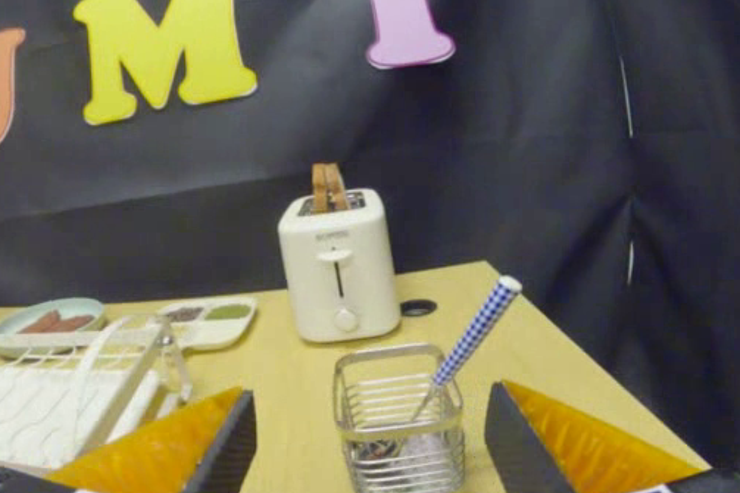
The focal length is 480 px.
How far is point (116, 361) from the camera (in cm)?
47.3
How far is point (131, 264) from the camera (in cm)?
80.8
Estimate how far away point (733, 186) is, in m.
0.58
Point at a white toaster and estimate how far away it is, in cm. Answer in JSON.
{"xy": [334, 243], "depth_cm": 50.6}
